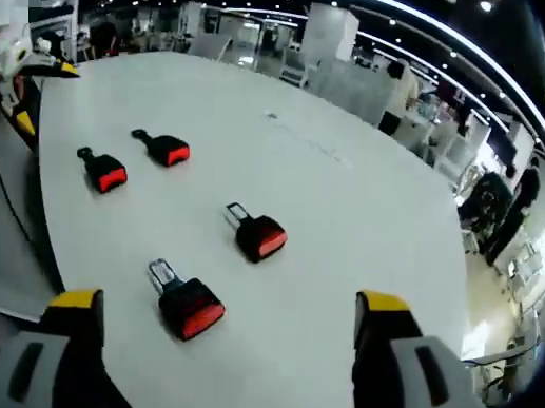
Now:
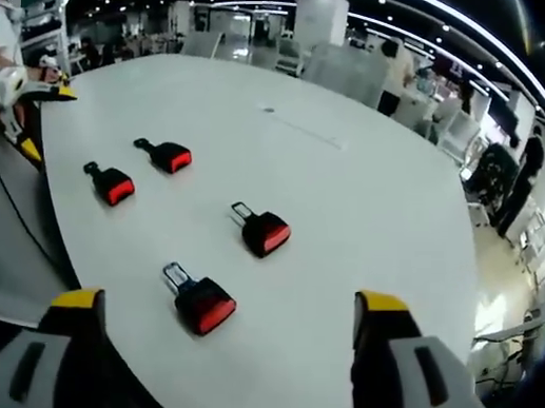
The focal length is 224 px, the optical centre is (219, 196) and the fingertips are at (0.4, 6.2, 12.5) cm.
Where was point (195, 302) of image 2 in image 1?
[181, 303]
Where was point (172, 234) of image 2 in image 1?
[164, 228]
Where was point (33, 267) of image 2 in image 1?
[13, 247]
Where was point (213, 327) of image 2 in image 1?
[199, 332]
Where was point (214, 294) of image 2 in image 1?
[202, 297]
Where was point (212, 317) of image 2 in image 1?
[198, 322]
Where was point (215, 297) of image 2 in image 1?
[203, 300]
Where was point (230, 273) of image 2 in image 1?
[220, 276]
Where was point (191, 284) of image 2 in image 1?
[178, 283]
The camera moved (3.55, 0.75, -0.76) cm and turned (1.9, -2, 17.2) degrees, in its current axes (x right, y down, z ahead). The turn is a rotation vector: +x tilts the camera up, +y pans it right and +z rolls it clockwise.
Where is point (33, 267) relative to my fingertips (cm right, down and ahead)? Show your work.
Same point in image 1: (13, 247)
Lens distortion: too large to triangulate
Estimated depth ≈ 20.0 cm
Right of the camera ≈ -23.7 cm
Down from the camera ≈ 9.0 cm
From the fingertips = (right, down, depth) - fingertips = (-23.7, 9.0, 20.0) - (0.4, 6.2, 12.5) = (-24.1, 2.8, 7.5) cm
Between the fingers? no
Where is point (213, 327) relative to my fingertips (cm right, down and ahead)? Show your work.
Same point in image 1: (199, 332)
Lens distortion: too large to triangulate
Estimated depth ≈ 19.8 cm
Right of the camera ≈ -0.6 cm
Down from the camera ≈ 13.2 cm
From the fingertips = (right, down, depth) - fingertips = (-0.6, 13.2, 19.8) - (0.4, 6.2, 12.5) = (-1.0, 7.0, 7.3) cm
Between the fingers? no
